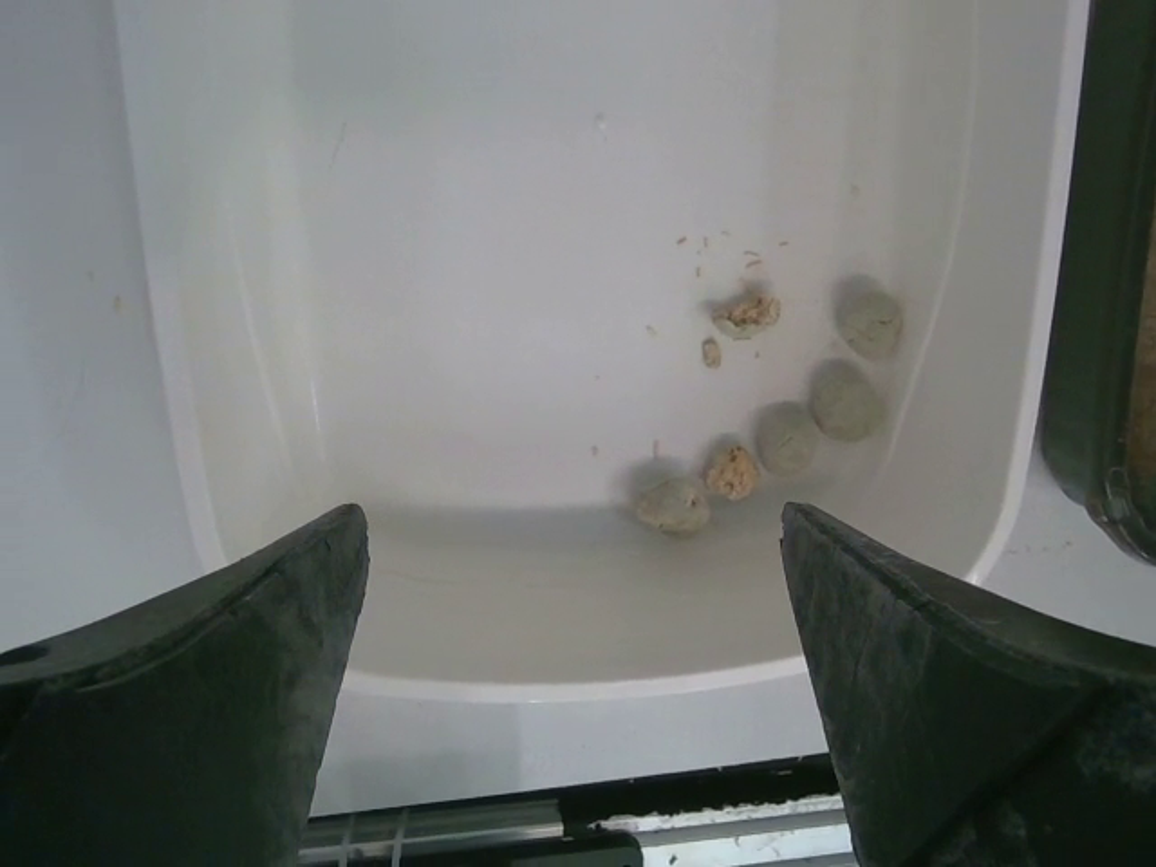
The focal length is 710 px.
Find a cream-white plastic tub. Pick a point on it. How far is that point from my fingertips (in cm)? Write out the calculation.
Where the fingertips would meet: pixel (572, 522), depth ≈ 14.9 cm
Cream-white plastic tub: pixel (447, 226), depth ≈ 31.9 cm
Forward = object depth - fingertip depth = 31.9 - 14.9 = 17.0 cm
Right of the fingertips ≈ -6.0 cm
Down from the fingertips ≈ -11.3 cm
Total distance = √(forward² + right² + down²) = √(17.0² + (-6.0)² + (-11.3)²) = 21.3 cm
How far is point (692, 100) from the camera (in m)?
0.327
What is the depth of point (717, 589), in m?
0.339
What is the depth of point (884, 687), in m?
0.100
